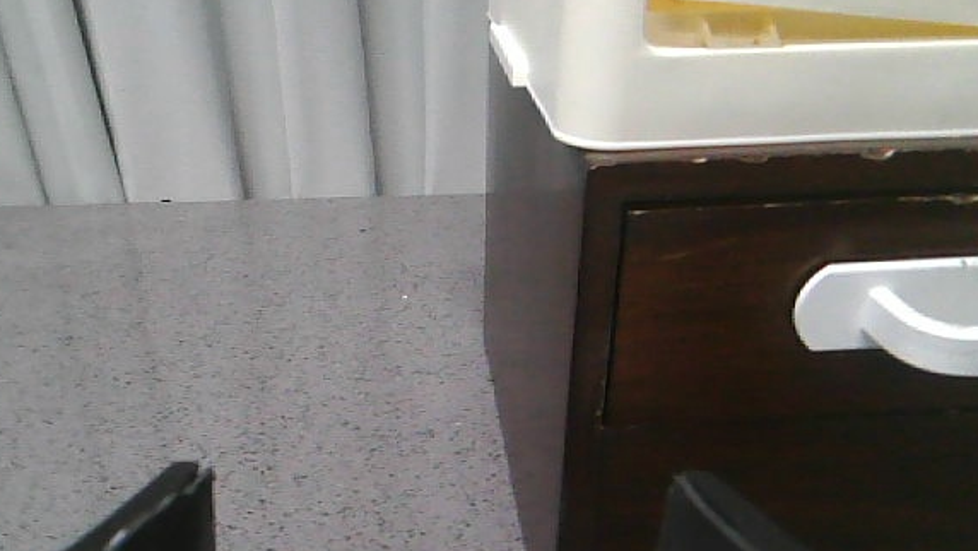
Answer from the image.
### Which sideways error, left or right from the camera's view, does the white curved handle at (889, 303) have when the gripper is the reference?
Right.

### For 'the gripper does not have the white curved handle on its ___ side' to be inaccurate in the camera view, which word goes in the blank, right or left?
Right.

